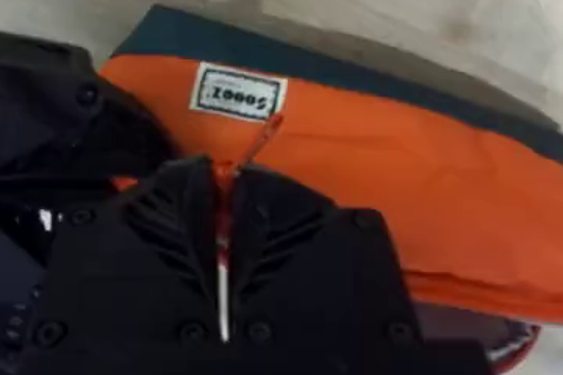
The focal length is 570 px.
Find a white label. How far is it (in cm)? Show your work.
Position in the image: (233, 94)
Opposite edges: (194, 84), (281, 102)
Size in the image = √((281 - 194)² + (102 - 84)²) = 89 px
Actual size ≈ 3.7 cm
Depth = focal length · actual size / size in the image = 570 · 3.7 / 89 = 23.7 cm
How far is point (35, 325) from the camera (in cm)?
13.3
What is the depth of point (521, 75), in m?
0.255
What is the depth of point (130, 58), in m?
0.244
